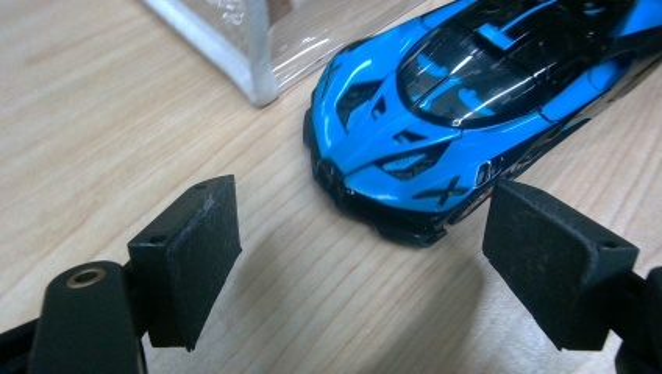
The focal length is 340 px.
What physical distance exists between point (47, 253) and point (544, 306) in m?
0.15

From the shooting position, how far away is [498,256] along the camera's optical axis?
8.7cm

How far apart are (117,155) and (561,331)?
0.15m

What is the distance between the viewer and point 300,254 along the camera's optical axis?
110 millimetres

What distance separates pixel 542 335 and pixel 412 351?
3.8cm

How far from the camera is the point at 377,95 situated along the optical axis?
11.0cm

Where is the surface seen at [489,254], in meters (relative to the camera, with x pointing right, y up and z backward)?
(0.048, -0.020, -0.102)

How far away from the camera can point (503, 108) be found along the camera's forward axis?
0.10m

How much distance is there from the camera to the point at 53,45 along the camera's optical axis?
159 mm

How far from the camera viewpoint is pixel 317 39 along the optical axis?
0.15 m

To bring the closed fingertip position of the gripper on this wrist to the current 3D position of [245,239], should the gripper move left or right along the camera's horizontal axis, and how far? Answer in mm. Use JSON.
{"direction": "left", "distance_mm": 38}

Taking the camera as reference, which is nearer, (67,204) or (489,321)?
(489,321)

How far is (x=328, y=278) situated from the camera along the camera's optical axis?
0.348 feet

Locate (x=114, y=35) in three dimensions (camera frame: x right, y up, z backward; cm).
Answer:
(-10.4, 7.3, -16.1)

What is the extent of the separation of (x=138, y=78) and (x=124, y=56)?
0.02 meters

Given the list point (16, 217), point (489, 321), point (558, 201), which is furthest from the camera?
point (16, 217)

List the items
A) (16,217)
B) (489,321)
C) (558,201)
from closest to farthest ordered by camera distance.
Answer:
(558,201) → (489,321) → (16,217)

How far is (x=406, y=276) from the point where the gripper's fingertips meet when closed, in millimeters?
26

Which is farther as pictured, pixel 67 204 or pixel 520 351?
pixel 67 204

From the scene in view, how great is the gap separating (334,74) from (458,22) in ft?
0.14

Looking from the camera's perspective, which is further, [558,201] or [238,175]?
[238,175]

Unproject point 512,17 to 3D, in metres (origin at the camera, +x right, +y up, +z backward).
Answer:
(0.059, 0.055, -0.109)

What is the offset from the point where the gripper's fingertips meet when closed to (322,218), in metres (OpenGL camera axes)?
(-0.013, -0.003, -0.002)

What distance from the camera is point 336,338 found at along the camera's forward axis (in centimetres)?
9.8

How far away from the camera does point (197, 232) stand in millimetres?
72

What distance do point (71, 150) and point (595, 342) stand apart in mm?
173

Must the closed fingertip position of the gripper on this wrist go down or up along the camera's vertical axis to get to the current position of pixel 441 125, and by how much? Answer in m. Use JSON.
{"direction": "up", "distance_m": 0.026}
